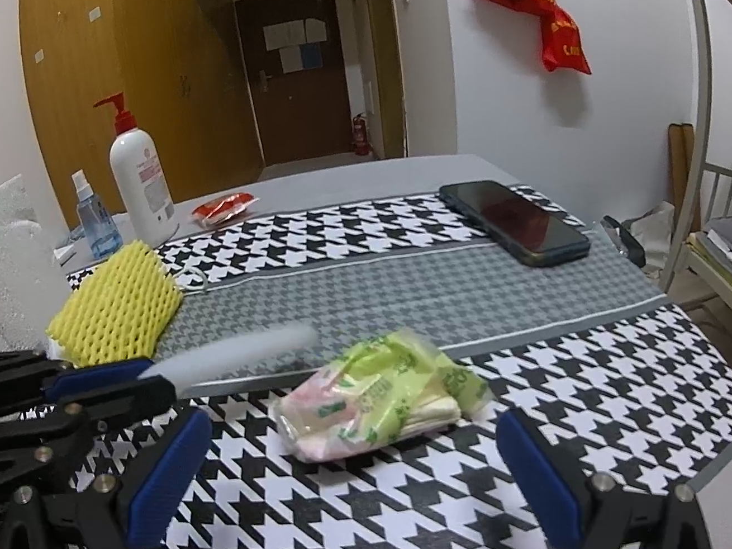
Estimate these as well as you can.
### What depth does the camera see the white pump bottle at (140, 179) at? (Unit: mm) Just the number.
315

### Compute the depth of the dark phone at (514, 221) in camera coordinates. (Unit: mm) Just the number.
275

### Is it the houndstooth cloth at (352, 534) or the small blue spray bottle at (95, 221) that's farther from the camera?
small blue spray bottle

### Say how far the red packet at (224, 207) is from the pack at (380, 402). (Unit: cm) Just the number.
32.2

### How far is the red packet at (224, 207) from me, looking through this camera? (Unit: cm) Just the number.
36.4

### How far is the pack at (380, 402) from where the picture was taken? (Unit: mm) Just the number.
132

